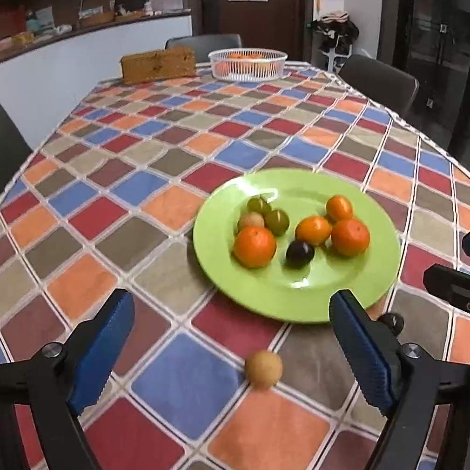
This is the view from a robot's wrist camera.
Prompt: Not the length, the width: how wide is the small fruit at [254, 247]? Answer in inches.
Response: 1.5

Prompt: Compare the green plate at [277, 291] with the wicker box at [174, 62]: which one is closer to the camera?
Response: green plate

